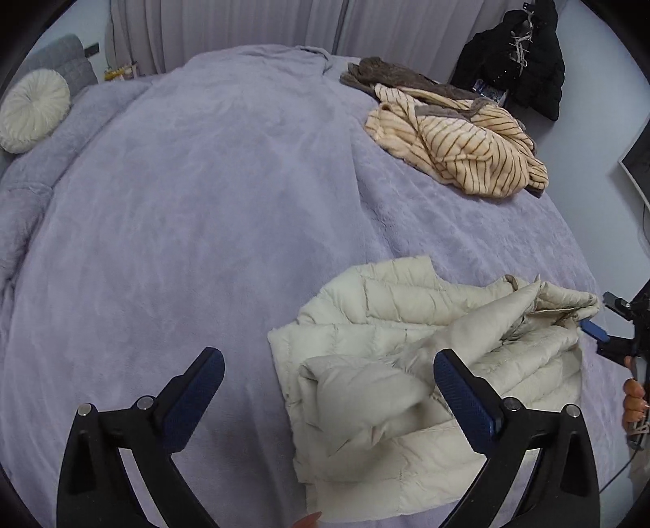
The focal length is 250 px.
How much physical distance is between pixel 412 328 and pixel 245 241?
215mm

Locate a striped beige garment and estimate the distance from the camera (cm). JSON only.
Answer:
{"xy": [459, 153], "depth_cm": 38.7}

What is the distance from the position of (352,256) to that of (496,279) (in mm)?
242

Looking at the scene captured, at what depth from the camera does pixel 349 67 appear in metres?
0.647

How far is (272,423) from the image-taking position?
207 mm

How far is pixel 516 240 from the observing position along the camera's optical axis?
399 mm

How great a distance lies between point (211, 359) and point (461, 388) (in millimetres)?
101

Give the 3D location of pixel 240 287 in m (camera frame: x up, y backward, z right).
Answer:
(-0.011, -0.260, -0.093)

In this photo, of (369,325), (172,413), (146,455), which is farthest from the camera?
(369,325)

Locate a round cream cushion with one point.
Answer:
(35,107)

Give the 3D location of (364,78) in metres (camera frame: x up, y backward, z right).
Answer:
(0.615, -0.592, 0.118)

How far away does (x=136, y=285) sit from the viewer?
238 mm

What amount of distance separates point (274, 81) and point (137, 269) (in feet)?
1.956

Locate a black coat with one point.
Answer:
(544, 64)

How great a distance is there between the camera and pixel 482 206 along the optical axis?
0.430 m

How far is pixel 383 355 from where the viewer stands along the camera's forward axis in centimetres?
23.0

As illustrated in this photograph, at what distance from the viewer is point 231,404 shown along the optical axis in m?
0.207

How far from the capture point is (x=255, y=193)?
31.8 centimetres

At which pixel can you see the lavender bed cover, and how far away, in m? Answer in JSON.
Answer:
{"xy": [211, 210], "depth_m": 0.294}

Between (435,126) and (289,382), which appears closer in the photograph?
(289,382)

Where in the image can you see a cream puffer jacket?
(410, 365)

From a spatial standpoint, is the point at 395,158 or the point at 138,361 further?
the point at 395,158
